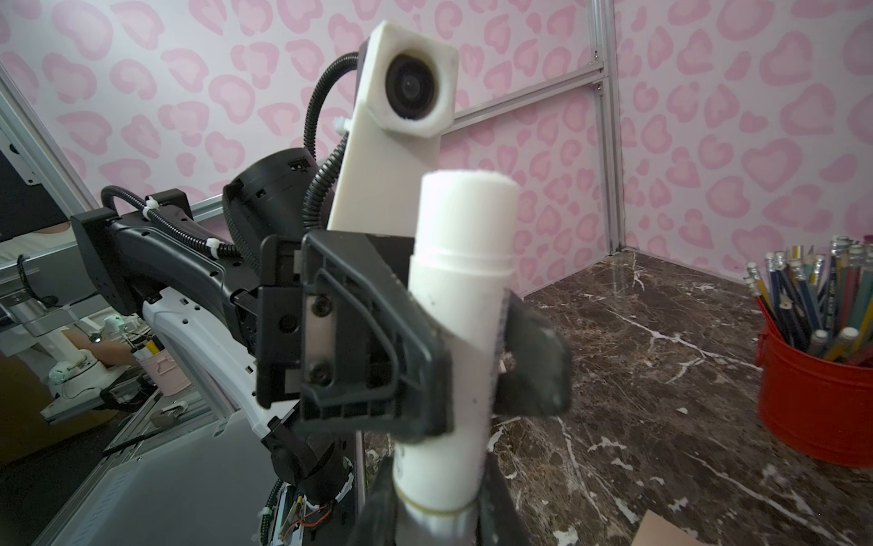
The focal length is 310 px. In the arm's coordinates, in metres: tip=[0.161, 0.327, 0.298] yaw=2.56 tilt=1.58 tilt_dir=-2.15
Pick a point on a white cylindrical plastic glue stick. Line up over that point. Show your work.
White cylindrical plastic glue stick: pixel (462, 256)
Where the gripper would land: (430, 448)
Offset right in the picture ≈ 0.025 m
Offset up in the picture ≈ -0.003 m
Picture right, in the arm's axes = (cos(yaw), sin(yaw)) = (cos(2.56), sin(2.56)) = (-0.836, 0.549)
Picture up, in the arm's axes = (-sin(yaw), cos(yaw)) = (-0.549, -0.836)
Move = offset right × picture right + offset up × picture up = 0.025 × (-0.836, 0.549) + (-0.003) × (-0.549, -0.836) = (-0.019, 0.016) m
New position = tip + move = (0.161, 0.327) + (-0.019, 0.016) = (0.142, 0.343) m
Length of the move = √((-0.019)² + 0.016²) = 0.025 m
Lined up to begin with (within 0.02 m)? 0.025 ≥ 0.02, so no
